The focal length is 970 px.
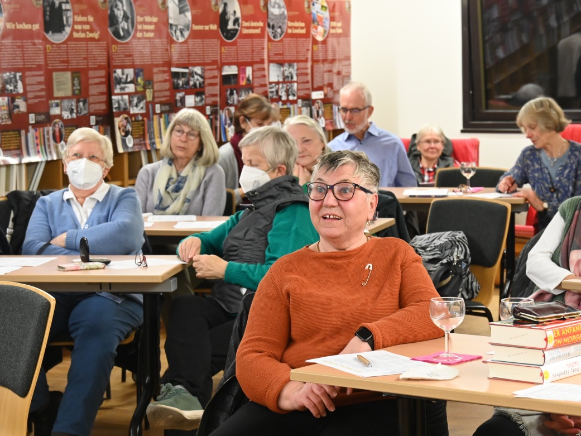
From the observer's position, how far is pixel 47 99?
7011mm

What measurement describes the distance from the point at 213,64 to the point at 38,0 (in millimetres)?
1759

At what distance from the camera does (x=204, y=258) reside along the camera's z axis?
4257 millimetres

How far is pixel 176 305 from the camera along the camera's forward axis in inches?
168

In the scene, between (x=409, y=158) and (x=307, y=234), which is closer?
(x=307, y=234)

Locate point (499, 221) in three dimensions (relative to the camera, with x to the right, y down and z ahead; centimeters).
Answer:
(109, 2, 511)

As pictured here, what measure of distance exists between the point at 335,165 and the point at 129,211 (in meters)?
1.92

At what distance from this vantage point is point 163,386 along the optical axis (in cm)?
400

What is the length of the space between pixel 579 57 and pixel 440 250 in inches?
185

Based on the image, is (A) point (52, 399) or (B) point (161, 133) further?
(B) point (161, 133)

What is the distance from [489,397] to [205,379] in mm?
2106

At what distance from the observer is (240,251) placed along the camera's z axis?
14.3 ft

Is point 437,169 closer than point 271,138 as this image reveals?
No

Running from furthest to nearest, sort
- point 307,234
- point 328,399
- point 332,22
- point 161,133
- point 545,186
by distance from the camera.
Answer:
point 332,22 > point 161,133 > point 545,186 > point 307,234 > point 328,399

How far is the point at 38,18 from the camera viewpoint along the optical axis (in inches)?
272

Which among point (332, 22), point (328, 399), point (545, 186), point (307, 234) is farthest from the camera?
point (332, 22)

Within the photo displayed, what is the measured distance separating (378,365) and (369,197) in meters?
0.77

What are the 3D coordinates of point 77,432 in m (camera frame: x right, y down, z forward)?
(-0.87, 0.88, 4.00)

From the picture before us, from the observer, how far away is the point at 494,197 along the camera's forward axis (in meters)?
6.40

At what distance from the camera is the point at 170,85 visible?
25.9ft

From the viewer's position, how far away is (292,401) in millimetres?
2671

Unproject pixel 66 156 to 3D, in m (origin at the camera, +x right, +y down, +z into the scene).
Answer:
(-1.15, -0.32, 5.01)

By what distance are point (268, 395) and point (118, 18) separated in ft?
17.5
